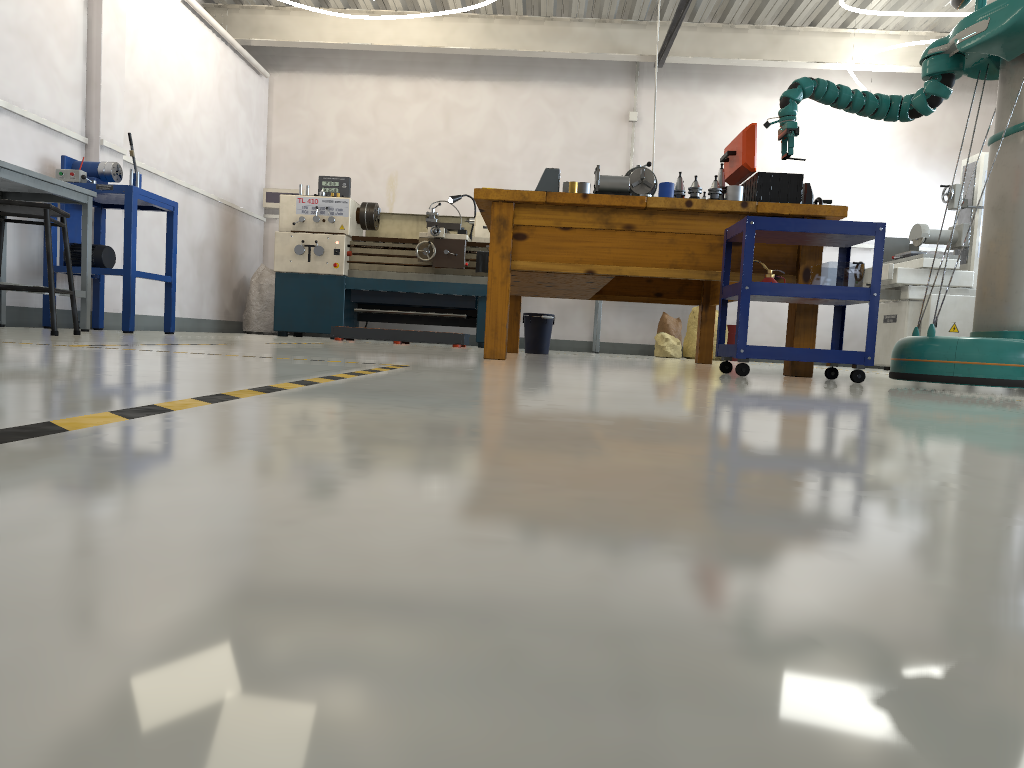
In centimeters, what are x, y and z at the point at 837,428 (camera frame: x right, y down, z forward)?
(43.1, 5.9, 93.1)

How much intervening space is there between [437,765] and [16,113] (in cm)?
539.5

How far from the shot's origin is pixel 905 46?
6.956 metres

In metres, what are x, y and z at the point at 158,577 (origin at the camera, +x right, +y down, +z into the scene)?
(-0.127, 0.070, 0.254)

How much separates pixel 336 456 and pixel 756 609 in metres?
0.341

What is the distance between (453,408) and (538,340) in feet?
14.082

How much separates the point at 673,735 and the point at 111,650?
0.502 ft

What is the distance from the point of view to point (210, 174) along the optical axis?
268.23 inches

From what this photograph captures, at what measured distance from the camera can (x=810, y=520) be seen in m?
0.399

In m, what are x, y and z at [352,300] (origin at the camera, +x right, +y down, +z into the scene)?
(-1.568, -0.821, 6.912)

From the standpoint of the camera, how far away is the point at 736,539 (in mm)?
349

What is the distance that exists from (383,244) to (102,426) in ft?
21.591

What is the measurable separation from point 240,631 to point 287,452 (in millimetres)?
321

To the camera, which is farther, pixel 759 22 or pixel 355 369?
pixel 759 22

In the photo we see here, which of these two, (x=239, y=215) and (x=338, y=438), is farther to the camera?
(x=239, y=215)

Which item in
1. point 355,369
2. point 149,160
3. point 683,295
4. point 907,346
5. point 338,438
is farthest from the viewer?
point 149,160

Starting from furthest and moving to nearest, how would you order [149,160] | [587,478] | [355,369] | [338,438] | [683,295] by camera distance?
[149,160] > [683,295] > [355,369] > [338,438] > [587,478]

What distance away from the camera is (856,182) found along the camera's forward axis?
7.870 m

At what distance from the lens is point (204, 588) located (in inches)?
9.66

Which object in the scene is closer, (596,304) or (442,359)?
(442,359)

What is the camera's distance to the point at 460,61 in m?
7.965

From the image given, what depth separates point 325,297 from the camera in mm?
6880

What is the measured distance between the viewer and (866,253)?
7.912 m
